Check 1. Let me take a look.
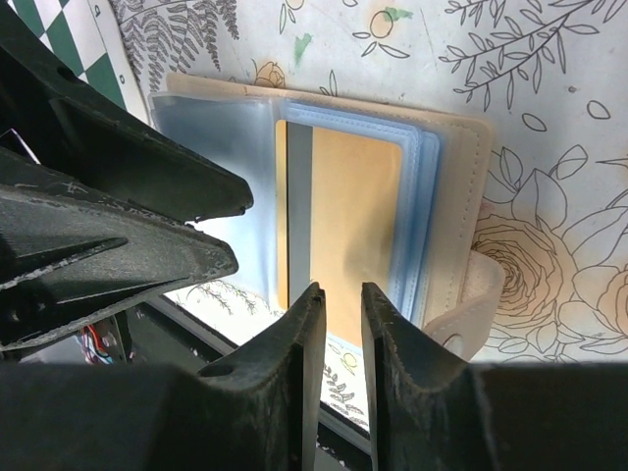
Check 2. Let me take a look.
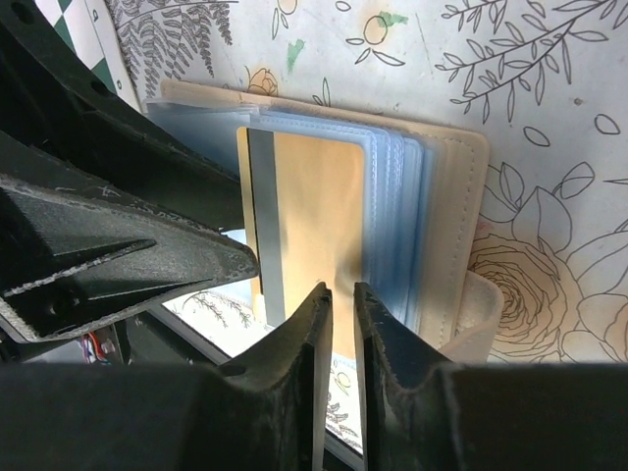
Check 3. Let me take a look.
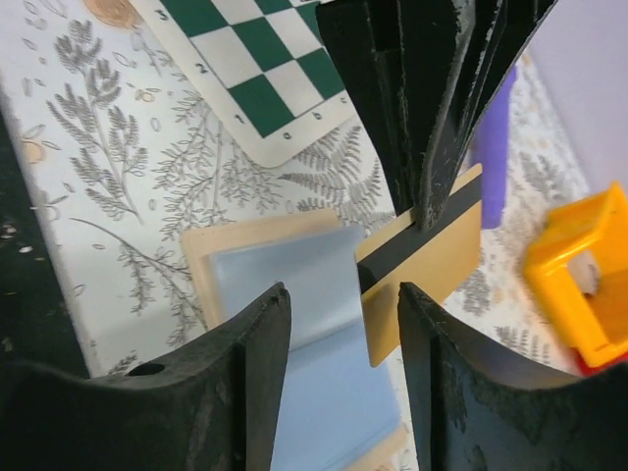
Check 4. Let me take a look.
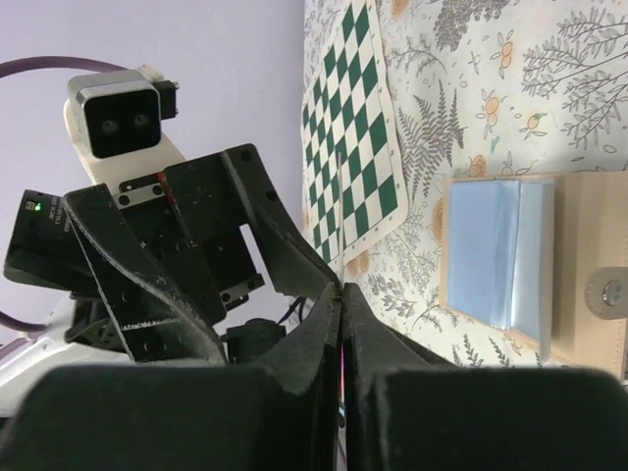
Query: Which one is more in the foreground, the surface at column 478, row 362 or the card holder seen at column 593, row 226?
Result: card holder seen at column 593, row 226
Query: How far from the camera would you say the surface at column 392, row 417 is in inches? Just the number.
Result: 1.2
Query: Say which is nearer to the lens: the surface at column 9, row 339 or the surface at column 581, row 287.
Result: surface at column 581, row 287
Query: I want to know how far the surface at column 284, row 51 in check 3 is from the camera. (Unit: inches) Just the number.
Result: 12.3
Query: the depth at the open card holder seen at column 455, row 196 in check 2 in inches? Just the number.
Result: 4.6
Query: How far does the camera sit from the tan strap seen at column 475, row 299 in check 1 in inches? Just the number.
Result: 5.0
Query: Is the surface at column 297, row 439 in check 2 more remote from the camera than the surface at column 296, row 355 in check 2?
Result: no
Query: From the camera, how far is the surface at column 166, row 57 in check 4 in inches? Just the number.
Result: 31.3
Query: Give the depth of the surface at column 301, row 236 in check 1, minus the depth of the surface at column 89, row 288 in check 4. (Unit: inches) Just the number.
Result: -6.1
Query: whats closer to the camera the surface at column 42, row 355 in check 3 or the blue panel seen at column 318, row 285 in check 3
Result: surface at column 42, row 355 in check 3
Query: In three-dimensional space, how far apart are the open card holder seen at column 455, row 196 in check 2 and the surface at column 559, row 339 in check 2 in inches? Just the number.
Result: 1.9
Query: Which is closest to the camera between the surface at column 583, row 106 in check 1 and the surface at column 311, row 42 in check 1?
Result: surface at column 583, row 106 in check 1
